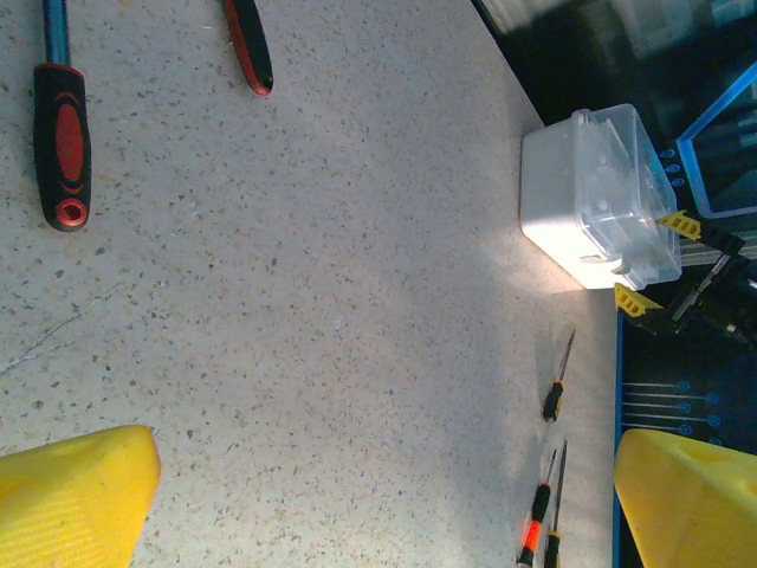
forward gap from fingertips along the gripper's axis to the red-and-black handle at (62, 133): 12.0 cm
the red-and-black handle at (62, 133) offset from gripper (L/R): 13.0 cm left
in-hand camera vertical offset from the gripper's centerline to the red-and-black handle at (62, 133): 4.3 cm up
